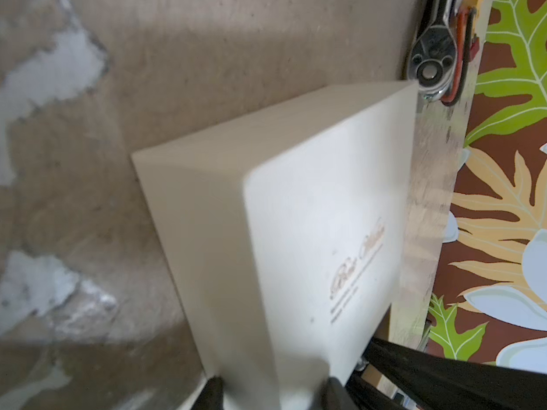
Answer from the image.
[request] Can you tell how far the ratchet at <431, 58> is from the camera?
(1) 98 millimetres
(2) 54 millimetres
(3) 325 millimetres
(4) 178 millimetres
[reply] 4
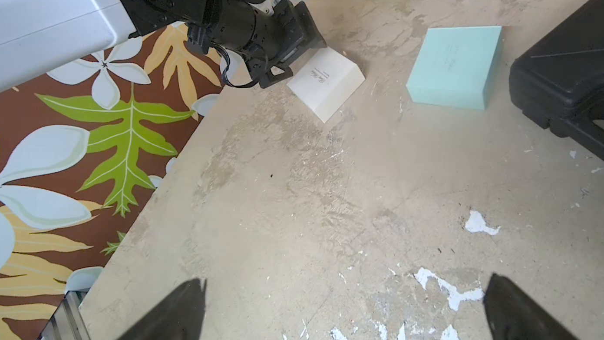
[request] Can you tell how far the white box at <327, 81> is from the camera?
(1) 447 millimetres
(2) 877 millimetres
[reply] 1
